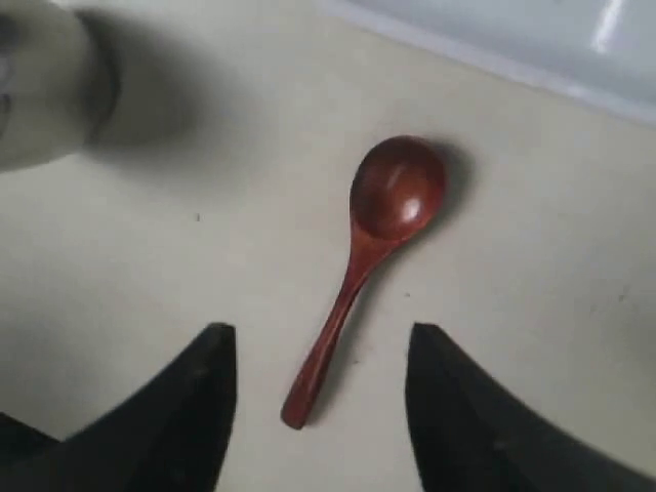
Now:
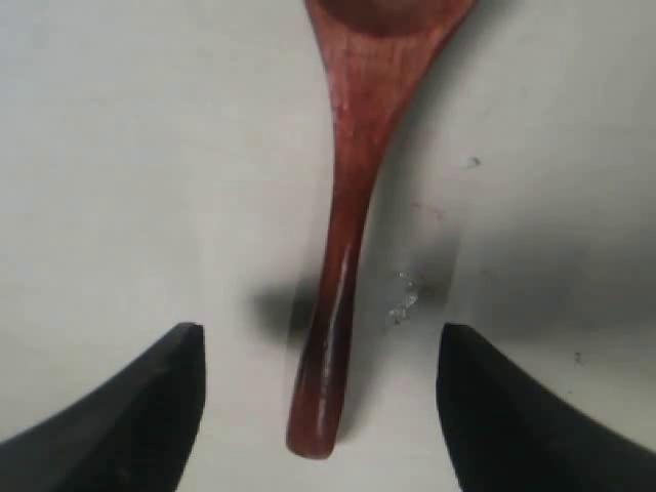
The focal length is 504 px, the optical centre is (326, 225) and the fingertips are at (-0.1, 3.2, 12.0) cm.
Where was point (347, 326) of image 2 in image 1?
[330, 354]
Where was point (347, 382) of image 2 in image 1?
[323, 389]
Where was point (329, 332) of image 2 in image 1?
[322, 352]
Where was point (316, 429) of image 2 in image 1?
[301, 405]
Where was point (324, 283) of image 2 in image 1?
[325, 328]
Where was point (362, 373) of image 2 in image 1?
[331, 385]
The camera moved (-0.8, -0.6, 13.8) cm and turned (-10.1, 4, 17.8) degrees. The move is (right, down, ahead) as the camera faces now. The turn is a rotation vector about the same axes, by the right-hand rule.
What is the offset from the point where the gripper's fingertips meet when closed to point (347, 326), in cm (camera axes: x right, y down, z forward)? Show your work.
Match in image 1: (330, 354)
Lens distortion: small
With the camera's turn undone = (330, 354) rotated by (10.1, -4, -17.8) degrees = (320, 262)
Shift in y = 262 − 326 = -64 px
Pixels from centre = 262 − 225 = 37 px
Depth = (focal length × move down − pixels from centre × move ahead) ÷ shift = (504 × (-0.6) − 37 × 13.8) ÷ (-64) = (-302.4 − 510.6) ÷ (-64) = -813 ÷ (-64) = 12.7 cm
Right of the camera = (x − centre x) × depth ÷ focal length = (347 − 326) × 12.7 ÷ 504 = 0.5 cm
Down from the camera = (y − centre y) × depth ÷ focal length = (326 − 225) × 12.7 ÷ 504 = 2.5 cm
Offset = (right, down, depth) − fingertips = (0.5, 2.5, 12.7) − (-0.1, 3.2, 12.0) = (0.6, -0.7, 0.7) cm
Between the fingers? maybe
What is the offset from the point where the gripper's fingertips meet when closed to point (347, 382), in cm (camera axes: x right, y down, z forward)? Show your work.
Match in image 1: (323, 389)
Lens distortion: small
With the camera's turn undone = (323, 389) rotated by (10.1, -4, -17.8) degrees = (324, 295)
Shift in y = 295 − 382 = -87 px
Pixels from centre = 295 − 225 = 70 px
Depth = (focal length × move down − pixels from centre × move ahead) ÷ shift = (504 × (-0.6) − 70 × 13.8) ÷ (-87) = (-302.4 − 966) ÷ (-87) = -1268.4 ÷ (-87) = 14.6 cm
Right of the camera = (x − centre x) × depth ÷ focal length = (347 − 326) × 14.6 ÷ 504 = 0.6 cm
Down from the camera = (y − centre y) × depth ÷ focal length = (382 − 225) × 14.6 ÷ 504 = 4.5 cm
Offset = (right, down, depth) − fingertips = (0.6, 4.5, 14.6) − (-0.1, 3.2, 12.0) = (0.7, 1.3, 2.6) cm
Between the fingers? no
